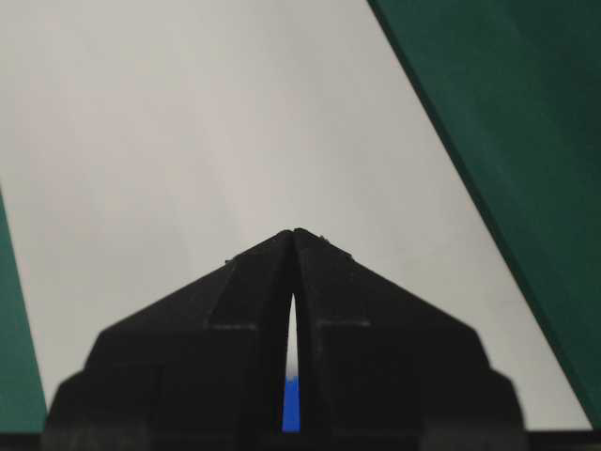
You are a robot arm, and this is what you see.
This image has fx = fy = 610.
* **viewer distance to the spot at pixel (x=340, y=106):** 33.7 centimeters
* **depth to the spot at pixel (x=269, y=204):** 31.9 centimeters
* **distant one of the spot at pixel (x=488, y=245), the spot at pixel (x=254, y=56):** the spot at pixel (x=254, y=56)
* **farther from viewpoint the spot at pixel (x=577, y=312) vs the spot at pixel (x=335, y=108):** the spot at pixel (x=335, y=108)
* **depth to the spot at pixel (x=532, y=150):** 32.2 centimeters
* **the spot at pixel (x=335, y=108) to the spot at pixel (x=254, y=56) dist:** 5.9 centimeters
